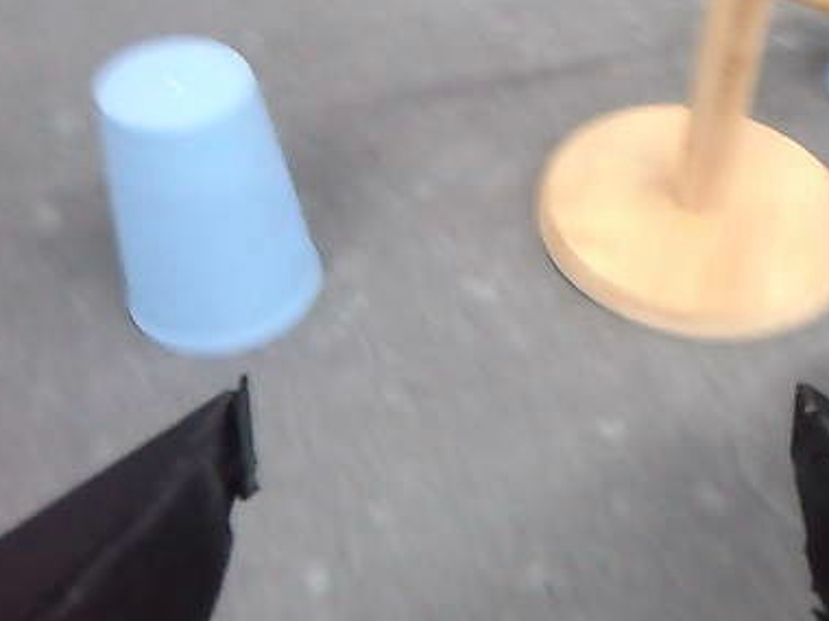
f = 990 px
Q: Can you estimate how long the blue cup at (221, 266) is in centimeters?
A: 13.1 cm.
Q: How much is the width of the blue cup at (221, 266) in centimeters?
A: 6.9 cm.
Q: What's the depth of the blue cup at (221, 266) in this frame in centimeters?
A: 39.7 cm.
